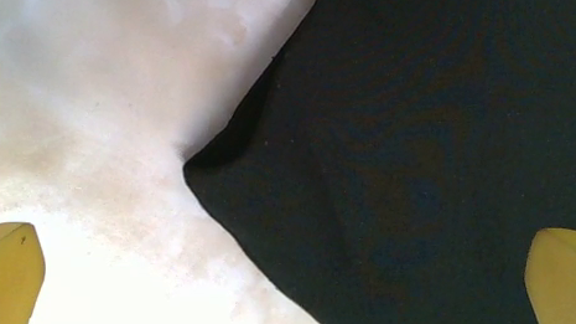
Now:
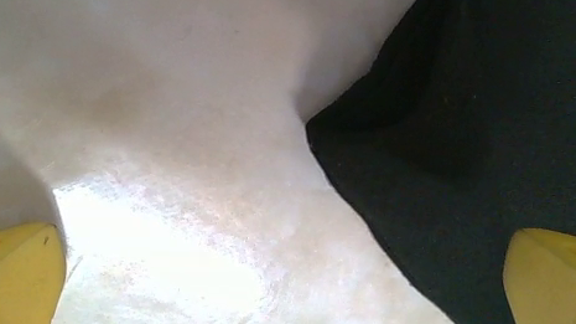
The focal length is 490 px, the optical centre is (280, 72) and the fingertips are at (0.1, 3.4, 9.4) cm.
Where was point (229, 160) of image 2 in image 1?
[129, 195]
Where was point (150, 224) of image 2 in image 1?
[71, 243]
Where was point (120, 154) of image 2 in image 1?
[49, 191]
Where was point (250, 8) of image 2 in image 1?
[140, 89]
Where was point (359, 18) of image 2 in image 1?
[218, 91]
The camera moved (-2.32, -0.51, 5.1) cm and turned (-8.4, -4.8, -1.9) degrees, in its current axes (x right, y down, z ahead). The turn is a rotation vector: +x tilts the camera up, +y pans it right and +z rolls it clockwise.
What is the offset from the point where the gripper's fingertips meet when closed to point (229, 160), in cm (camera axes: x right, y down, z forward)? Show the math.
Same point in image 1: (129, 195)
Lens distortion: small
With the camera's turn undone = (129, 195) rotated by (8.4, 4.8, 1.9) degrees = (173, 115)
Disparity in x = 173 - 229 = -56 px
Pixels from centre = 173 - 280 = -107 px
Depth = (focal length * move right - pixels from centre * move ahead) / disparity = (490 * (-2.32) - (-107) * 5.1) / (-56) = (-1136.8 - (-545.7)) / (-56) = -591.1 / (-56) = 10.6 cm
Right of the camera = (x - centre x) * depth / focal length = (229 - 280) * 10.6 / 490 = -1.1 cm
Down from the camera = (y - centre y) * depth / focal length = (160 - 72) * 10.6 / 490 = 1.9 cm
Offset = (right, down, depth) - fingertips = (-1.1, 1.9, 10.6) - (0.1, 3.4, 9.4) = (-1.2, -1.5, 1.2) cm
Between the fingers? no
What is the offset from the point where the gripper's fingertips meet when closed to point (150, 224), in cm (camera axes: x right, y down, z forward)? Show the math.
Same point in image 1: (71, 243)
Lens distortion: small
With the camera's turn undone = (71, 243) rotated by (8.4, 4.8, 1.9) degrees = (121, 156)
Disparity in y = 156 - 224 = -68 px
Pixels from centre = 156 - 72 = 84 px
Depth = (focal length * move down - pixels from centre * move ahead) / disparity = (490 * (-0.51) - 84 * 5.1) / (-68) = (-249.9 - 428.4) / (-68) = -678.3 / (-68) = 10.0 cm
Right of the camera = (x - centre x) * depth / focal length = (150 - 280) * 10.0 / 490 = -2.7 cm
Down from the camera = (y - centre y) * depth / focal length = (224 - 72) * 10.0 / 490 = 3.1 cm
Offset = (right, down, depth) - fingertips = (-2.7, 3.1, 10.0) - (0.1, 3.4, 9.4) = (-2.8, -0.3, 0.6) cm
Between the fingers? maybe
